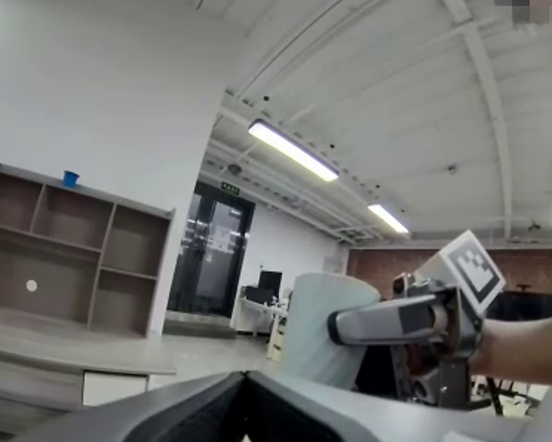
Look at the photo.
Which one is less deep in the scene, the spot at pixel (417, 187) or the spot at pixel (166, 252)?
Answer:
spot at pixel (166, 252)
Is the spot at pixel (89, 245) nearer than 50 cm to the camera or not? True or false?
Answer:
False
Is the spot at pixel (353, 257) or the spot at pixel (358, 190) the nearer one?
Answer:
spot at pixel (358, 190)
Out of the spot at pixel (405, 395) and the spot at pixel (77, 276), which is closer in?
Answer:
spot at pixel (405, 395)
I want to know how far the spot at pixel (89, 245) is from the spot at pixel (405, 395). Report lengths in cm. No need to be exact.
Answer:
115
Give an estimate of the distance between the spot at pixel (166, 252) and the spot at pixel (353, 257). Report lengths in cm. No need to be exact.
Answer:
551
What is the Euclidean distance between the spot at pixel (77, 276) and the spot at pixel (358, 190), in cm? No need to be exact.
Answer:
355
